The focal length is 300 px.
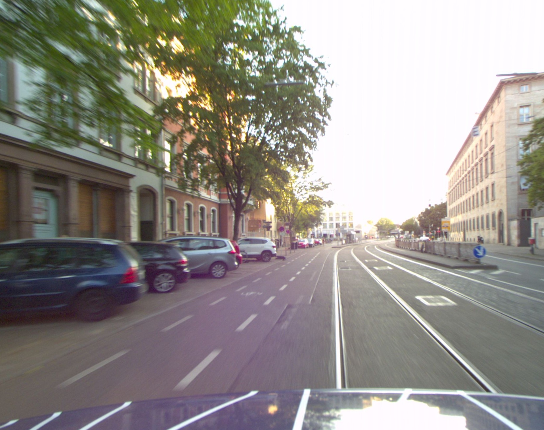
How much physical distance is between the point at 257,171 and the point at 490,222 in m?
42.4

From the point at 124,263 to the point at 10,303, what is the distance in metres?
1.76

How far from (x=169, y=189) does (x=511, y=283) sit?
18.6 meters

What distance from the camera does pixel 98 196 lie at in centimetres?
1483

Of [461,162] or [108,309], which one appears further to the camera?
[461,162]

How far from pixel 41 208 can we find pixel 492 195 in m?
48.9

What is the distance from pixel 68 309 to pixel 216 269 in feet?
20.3

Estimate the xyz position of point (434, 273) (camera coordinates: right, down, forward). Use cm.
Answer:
(696, 249, 1184)

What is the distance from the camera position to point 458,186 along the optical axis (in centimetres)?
6843

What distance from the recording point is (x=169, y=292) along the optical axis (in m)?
8.76

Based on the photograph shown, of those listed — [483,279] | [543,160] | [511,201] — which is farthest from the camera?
[511,201]

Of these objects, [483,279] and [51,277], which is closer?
[51,277]

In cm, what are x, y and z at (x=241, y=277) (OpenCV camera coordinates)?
(-126, 279, 1332)

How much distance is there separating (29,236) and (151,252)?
17.5ft

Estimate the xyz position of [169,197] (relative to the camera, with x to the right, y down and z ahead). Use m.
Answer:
(-6.33, -0.99, 20.25)

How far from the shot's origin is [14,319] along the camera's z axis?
559 centimetres

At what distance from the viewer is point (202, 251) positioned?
12686 mm

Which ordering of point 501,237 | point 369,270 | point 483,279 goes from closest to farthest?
point 483,279
point 369,270
point 501,237

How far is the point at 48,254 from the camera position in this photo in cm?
599

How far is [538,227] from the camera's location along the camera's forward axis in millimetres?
26073

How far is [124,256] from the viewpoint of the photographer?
669 cm

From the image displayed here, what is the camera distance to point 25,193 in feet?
37.2

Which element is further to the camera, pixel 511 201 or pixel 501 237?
pixel 501 237
